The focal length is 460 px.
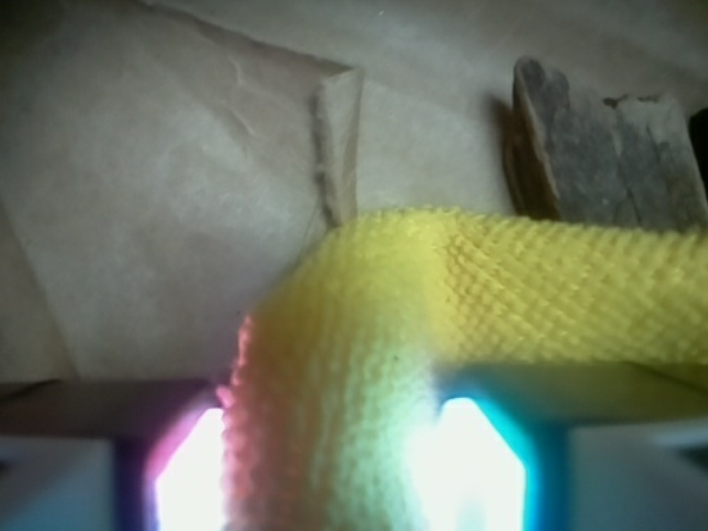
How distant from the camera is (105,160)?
2.70 inches

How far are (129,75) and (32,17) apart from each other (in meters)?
0.019

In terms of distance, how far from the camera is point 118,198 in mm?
69

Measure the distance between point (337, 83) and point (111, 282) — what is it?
48mm

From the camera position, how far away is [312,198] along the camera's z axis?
0.239 ft

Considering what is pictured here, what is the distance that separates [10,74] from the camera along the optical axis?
6.5 centimetres

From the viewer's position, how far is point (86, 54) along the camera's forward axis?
6.7 cm

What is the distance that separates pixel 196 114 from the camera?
2.78 inches

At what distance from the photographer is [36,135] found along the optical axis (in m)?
0.067

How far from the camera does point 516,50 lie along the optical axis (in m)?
0.074

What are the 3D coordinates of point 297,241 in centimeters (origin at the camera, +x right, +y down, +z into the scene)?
(-0.9, -0.4, 7.3)

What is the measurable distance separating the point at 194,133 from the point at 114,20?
0.075ft

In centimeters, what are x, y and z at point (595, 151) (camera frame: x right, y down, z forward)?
(3.5, -1.7, 6.7)

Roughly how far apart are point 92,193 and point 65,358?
0.088 ft
